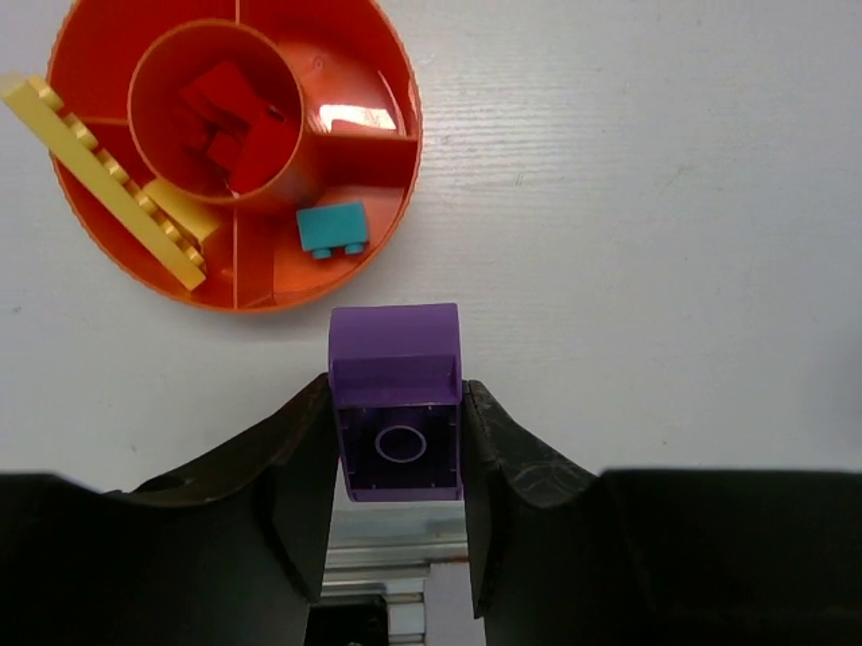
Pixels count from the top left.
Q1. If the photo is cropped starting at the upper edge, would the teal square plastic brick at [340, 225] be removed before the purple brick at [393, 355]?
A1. yes

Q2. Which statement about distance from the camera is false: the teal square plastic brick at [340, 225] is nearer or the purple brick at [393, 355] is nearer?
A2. the teal square plastic brick is nearer

